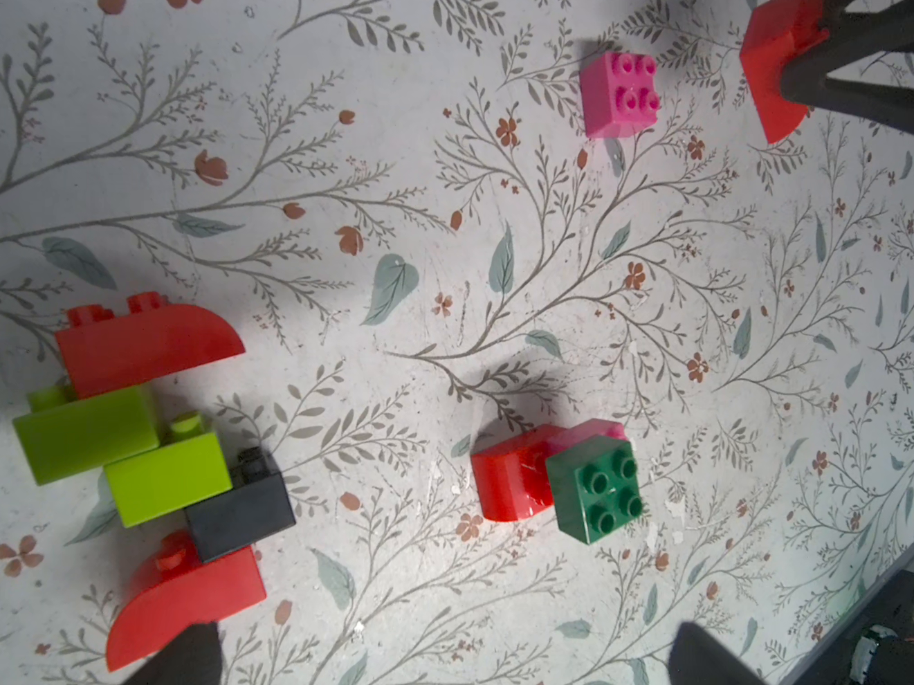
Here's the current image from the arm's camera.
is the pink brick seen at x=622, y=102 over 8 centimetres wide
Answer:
No.
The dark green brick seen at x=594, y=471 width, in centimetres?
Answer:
My estimate is 3.6 centimetres.
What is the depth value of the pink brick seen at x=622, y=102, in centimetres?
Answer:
Roughly 22.9 centimetres from the viewpoint.
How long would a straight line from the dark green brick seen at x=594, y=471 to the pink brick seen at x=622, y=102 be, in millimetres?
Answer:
The distance is about 172 millimetres.
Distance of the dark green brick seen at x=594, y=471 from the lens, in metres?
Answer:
0.184 metres.
